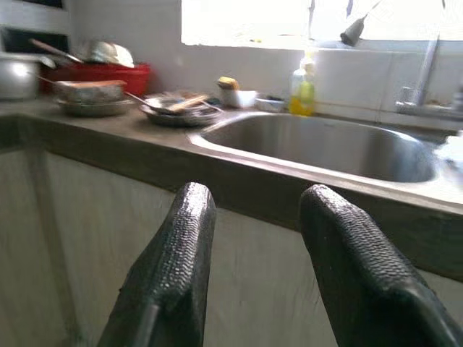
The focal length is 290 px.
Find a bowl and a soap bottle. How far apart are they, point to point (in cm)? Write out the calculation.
Bowl: pixel (102, 92), depth ≈ 73.7 cm
Soap bottle: pixel (302, 90), depth ≈ 86.4 cm
Difference in the image plane ≈ 53.6 cm
Depth difference = 86.4 - 73.7 = 12.7 cm
Distance = √(difference in the image plane² + depth difference²) = √(53.6² + 12.7²) = 55.1 cm
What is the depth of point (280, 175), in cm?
42.4
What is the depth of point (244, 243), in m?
0.519
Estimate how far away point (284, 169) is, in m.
0.438
